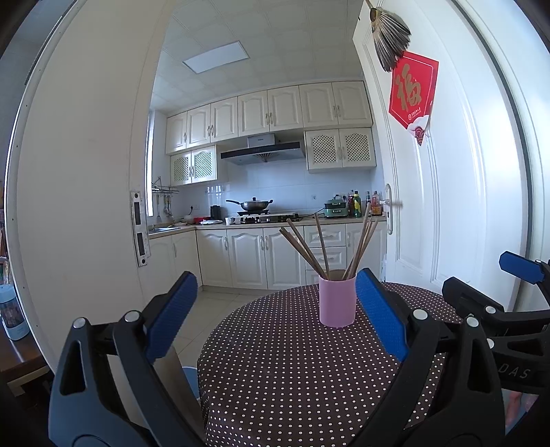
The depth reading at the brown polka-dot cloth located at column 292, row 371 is twenty-six centimetres.
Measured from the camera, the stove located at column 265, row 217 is two hundred twenty-five centimetres away.
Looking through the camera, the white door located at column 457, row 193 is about forty-five centimetres away.
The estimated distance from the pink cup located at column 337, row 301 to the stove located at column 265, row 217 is one hundred eighty-nine centimetres.
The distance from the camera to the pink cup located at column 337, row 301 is thirty-eight centimetres.
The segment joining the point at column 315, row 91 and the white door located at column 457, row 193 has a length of two hundred five centimetres.
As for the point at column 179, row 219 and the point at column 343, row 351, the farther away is the point at column 179, row 219.
